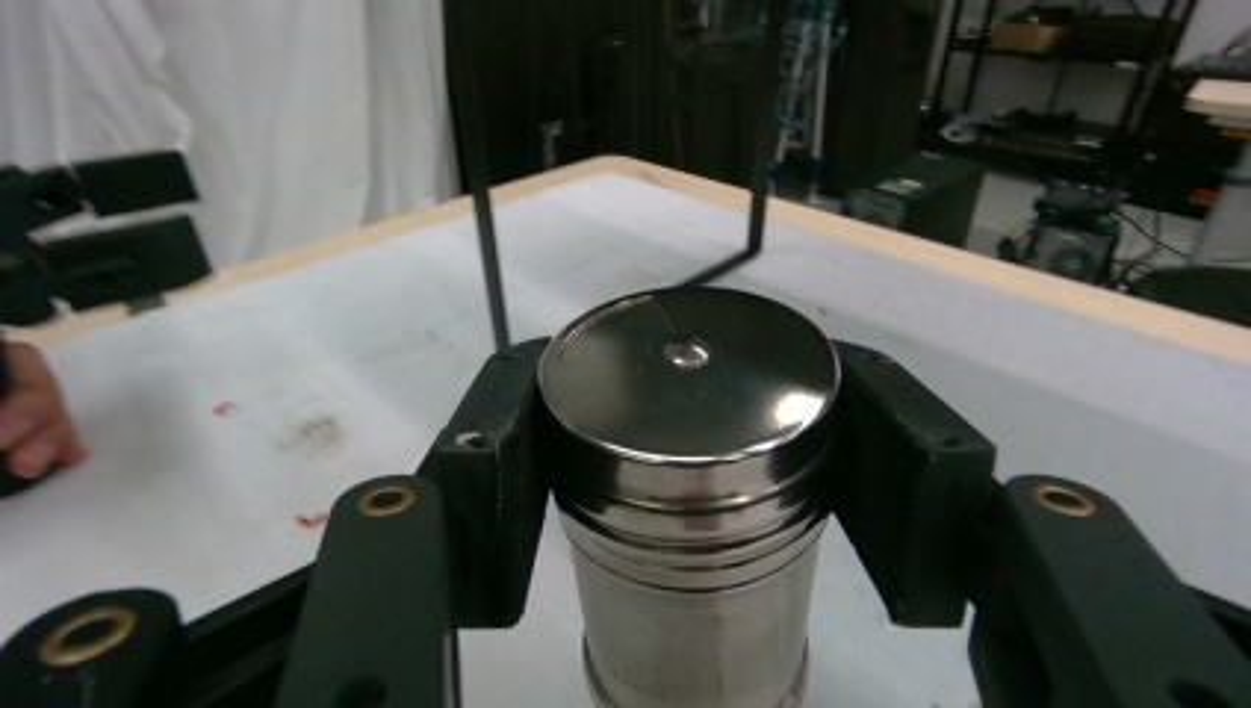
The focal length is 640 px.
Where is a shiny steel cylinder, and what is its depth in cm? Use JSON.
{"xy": [685, 488], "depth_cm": 7.2}
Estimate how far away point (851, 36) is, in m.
2.157
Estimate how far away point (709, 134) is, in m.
1.927
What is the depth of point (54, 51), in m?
1.181
